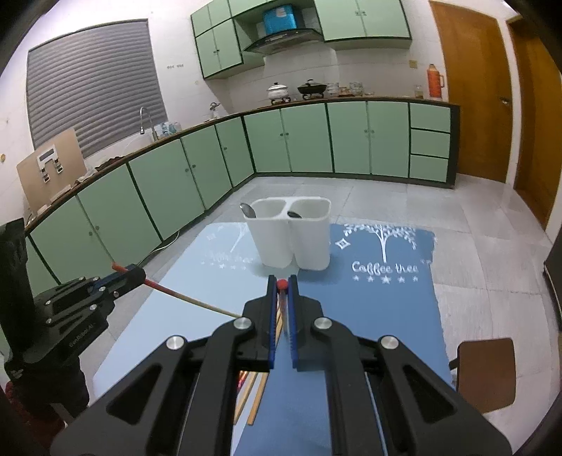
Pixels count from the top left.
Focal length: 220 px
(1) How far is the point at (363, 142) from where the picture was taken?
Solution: ~1.688 meters
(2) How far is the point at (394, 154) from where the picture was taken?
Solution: ~1.607 meters
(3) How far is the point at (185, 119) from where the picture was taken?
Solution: ~2.008 meters
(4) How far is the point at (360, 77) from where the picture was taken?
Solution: ~1.717 meters
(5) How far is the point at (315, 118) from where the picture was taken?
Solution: ~1.756 meters
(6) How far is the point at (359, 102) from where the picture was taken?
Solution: ~1.485 meters
